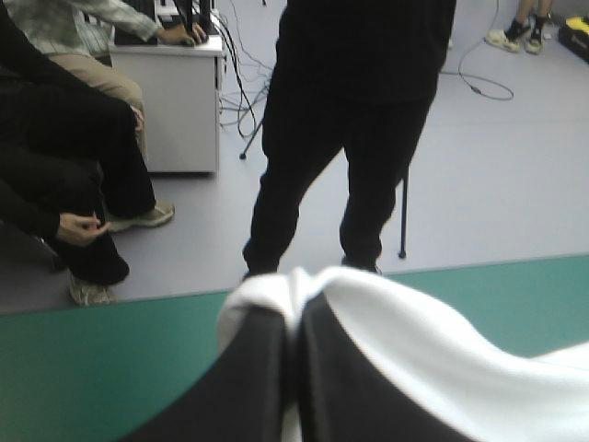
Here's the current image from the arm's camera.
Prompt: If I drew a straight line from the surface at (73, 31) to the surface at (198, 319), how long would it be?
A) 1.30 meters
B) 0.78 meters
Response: A

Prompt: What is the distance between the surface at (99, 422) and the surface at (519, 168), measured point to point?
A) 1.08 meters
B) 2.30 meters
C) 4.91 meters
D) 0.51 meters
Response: B

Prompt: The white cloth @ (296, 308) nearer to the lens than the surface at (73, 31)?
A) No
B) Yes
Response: B

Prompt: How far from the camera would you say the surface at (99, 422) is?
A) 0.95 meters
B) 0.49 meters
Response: B

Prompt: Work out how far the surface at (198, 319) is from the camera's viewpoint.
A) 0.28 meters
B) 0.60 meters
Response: B

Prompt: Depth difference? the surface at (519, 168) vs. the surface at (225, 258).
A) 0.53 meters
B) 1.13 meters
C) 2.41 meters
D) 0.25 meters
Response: A

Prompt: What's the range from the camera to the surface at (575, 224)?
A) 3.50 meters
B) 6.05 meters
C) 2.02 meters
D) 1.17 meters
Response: C

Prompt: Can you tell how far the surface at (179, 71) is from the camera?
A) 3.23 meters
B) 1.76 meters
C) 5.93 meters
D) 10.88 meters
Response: B

